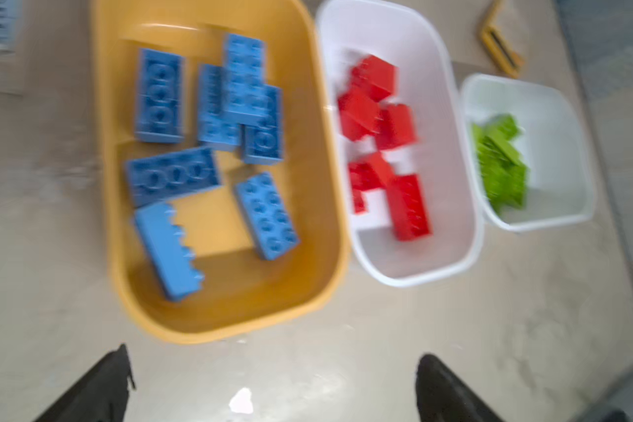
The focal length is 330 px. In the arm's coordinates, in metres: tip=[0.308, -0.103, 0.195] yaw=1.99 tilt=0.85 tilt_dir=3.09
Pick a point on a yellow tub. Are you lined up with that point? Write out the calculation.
Yellow tub: at (226, 328)
Where the gripper would land if lowered straight down: (181, 329)
Gap right in the image ≈ 0.027 m
Gap up in the image ≈ -0.001 m
Image right, in the arm's axes = (cos(yaw), sin(yaw)) = (cos(1.99), sin(1.99)) = (-0.407, 0.913)
Image up, in the arm's axes = (-sin(yaw), cos(yaw)) = (-0.913, -0.407)
Move = gap right × image right + gap up × image up = 0.027 × (-0.407, 0.913) + (-0.001) × (-0.913, -0.407) = (-0.010, 0.025) m
New position = tip + move = (0.308, -0.103) + (-0.010, 0.025) = (0.298, -0.078) m
Distance to move = √((-0.010)² + 0.025²) = 0.027 m
Lined up (within 0.02 m)? 0.027 ≥ 0.02, so no
